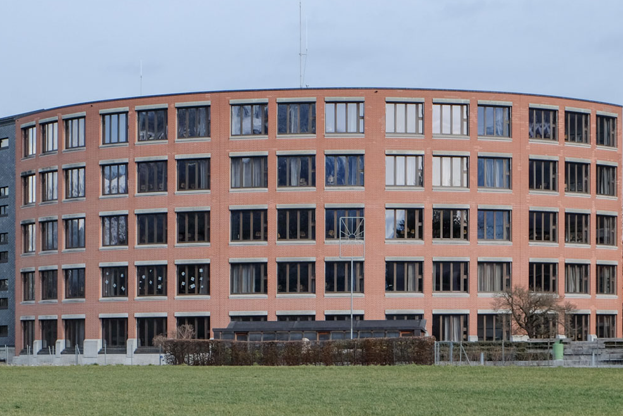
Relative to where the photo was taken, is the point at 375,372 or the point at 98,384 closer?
the point at 98,384

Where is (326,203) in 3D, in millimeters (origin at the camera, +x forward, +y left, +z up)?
(79998, -1177, 330)

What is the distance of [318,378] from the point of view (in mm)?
35433

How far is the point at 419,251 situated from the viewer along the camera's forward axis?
261 feet

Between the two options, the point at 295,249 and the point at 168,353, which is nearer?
the point at 168,353

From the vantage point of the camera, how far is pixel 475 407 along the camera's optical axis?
70.4 ft

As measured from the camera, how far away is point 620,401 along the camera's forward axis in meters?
22.7

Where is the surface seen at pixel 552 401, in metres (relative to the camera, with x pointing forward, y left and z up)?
(22.92, -5.38, -4.33)

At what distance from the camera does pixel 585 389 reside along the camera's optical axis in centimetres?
2758

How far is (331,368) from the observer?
45.4 metres

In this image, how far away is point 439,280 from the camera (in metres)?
79.4

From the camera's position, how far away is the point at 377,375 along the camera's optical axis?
124 ft

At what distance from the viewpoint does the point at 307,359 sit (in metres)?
50.4

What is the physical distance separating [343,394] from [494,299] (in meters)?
52.3

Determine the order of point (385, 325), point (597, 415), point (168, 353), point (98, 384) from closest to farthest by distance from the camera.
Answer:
point (597, 415)
point (98, 384)
point (168, 353)
point (385, 325)

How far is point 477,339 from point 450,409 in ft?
195

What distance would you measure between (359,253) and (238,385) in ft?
159

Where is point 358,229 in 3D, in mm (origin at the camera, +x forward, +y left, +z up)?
(79104, -3563, -1639)

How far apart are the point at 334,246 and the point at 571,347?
71.3 feet

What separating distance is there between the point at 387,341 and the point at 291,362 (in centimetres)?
480

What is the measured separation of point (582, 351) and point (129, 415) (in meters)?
44.8

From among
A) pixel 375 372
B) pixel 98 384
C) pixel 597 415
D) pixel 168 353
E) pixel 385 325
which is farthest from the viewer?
pixel 385 325
